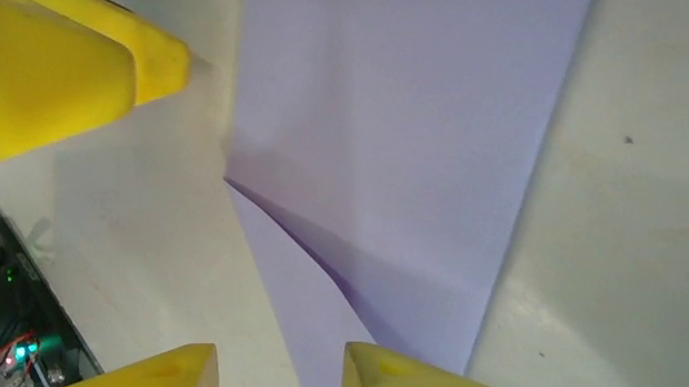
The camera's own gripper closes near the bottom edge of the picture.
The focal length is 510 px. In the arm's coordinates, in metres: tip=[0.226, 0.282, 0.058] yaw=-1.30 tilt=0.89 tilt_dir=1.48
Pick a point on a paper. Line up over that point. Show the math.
Paper: at (414, 7)
Spot straight below the gripper: (425, 301)
Offset right in the image ≈ -0.007 m
Offset up in the image ≈ 0.069 m
Image right, in the arm's axes = (cos(yaw), sin(yaw)) = (cos(-1.30), sin(-1.30)) = (0.267, -0.964)
Image up, in the arm's axes = (-sin(yaw), cos(yaw)) = (0.964, 0.267)
Move = offset right * image right + offset up * image up = -0.007 * (0.267, -0.964) + 0.069 * (0.964, 0.267) = (0.065, 0.025) m
Goal = tip + move = (0.226, 0.282) + (0.065, 0.025) = (0.291, 0.307) m
Distance to move = sqrt(0.065^2 + 0.025^2) = 0.070 m
Lined up already (within 0.02 m)? 0.070 >= 0.02, so no
